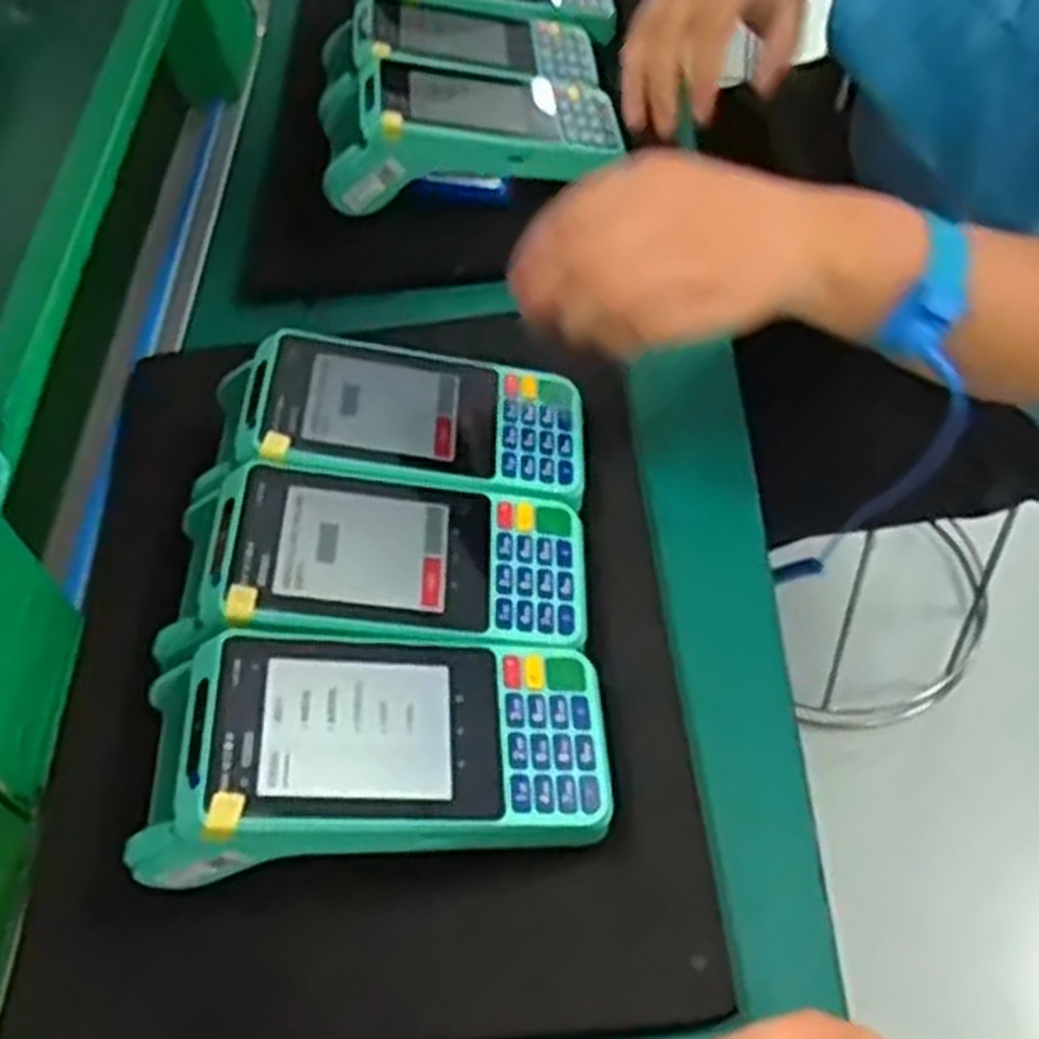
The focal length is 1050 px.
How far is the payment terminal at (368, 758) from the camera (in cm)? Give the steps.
Opposite edges: (123, 852), (614, 796)
Real size: about 18.0 cm
Size in pixels = sqrt((614 - 123)^2 + (852 - 796)^2) = 494 px
Distance from the camera = focal length * real size / size in pixels = 1050 * 18.0 / 494 = 38.3 cm
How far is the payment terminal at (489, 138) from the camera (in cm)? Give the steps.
Opposite edges: (323, 172), (617, 122)
Real size: about 17.7 cm
Size in pixels = sqrt((617 - 323)^2 + (172 - 122)^2) = 298 px
Distance from the camera = focal length * real size / size in pixels = 1050 * 17.7 / 298 = 62.4 cm
